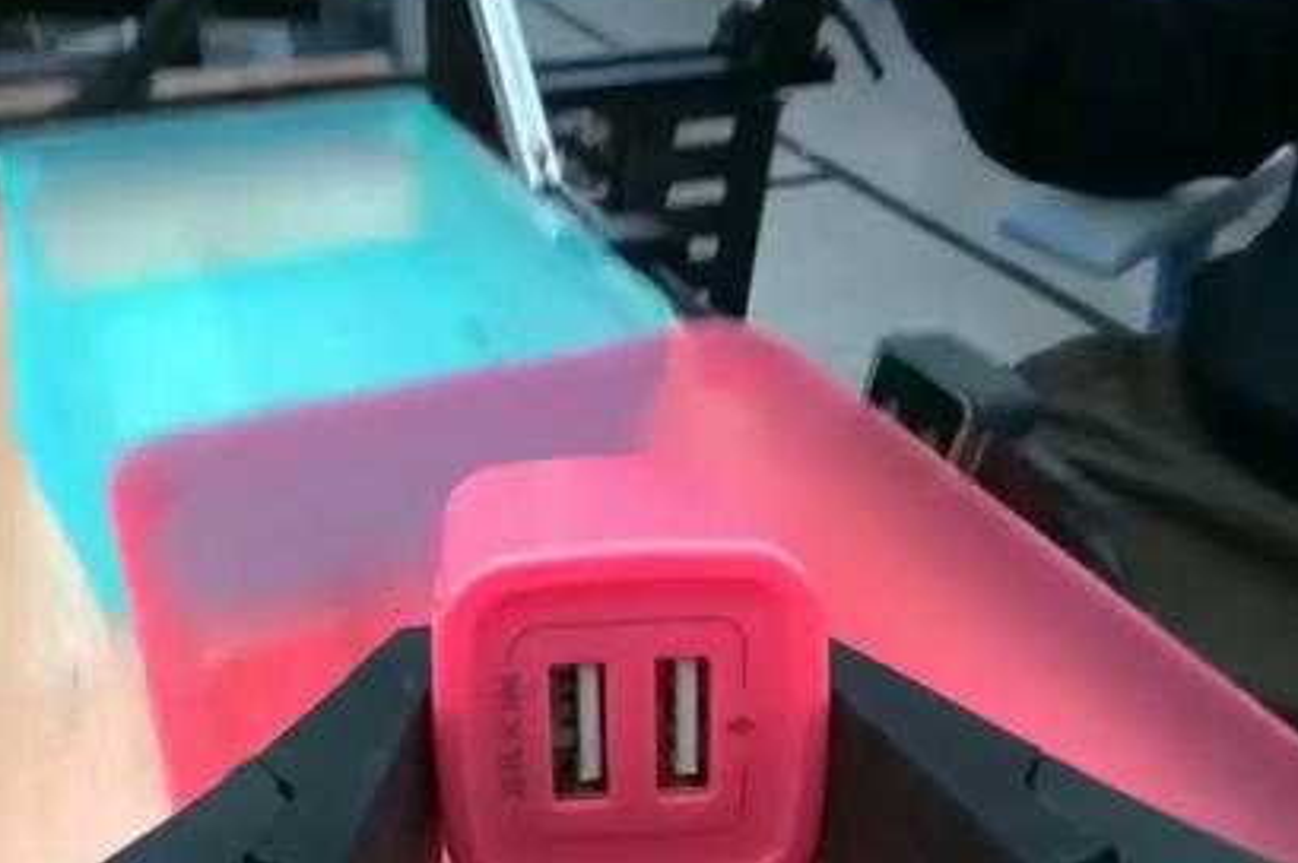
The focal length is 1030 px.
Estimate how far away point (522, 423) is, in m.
0.288
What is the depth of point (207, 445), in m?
0.252
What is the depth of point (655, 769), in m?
0.087
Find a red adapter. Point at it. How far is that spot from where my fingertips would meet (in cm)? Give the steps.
Where the fingertips would meet: pixel (605, 664), depth ≈ 11.0 cm
Red adapter: pixel (623, 620), depth ≈ 8.4 cm
Forward = object depth - fingertip depth = 8.4 - 11.0 = -2.6 cm
Right of the fingertips ≈ -0.1 cm
Down from the fingertips ≈ -0.8 cm
Straight-line distance = sqrt(forward^2 + right^2 + down^2) = sqrt((-2.6)^2 + (-0.1)^2 + (-0.8)^2) = 2.7 cm
